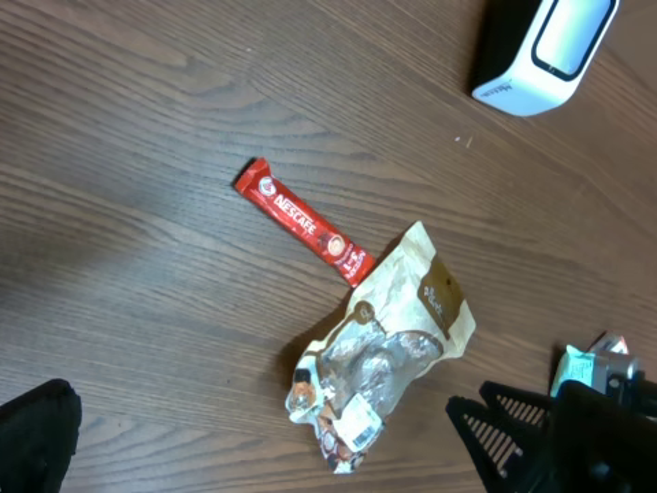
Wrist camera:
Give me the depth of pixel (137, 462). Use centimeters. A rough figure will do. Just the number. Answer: 35
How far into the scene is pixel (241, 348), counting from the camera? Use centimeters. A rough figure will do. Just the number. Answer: 38
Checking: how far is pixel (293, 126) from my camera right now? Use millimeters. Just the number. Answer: 380
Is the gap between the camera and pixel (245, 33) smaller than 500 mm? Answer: yep
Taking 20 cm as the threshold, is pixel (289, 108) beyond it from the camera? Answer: yep
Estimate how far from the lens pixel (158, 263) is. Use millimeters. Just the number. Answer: 341
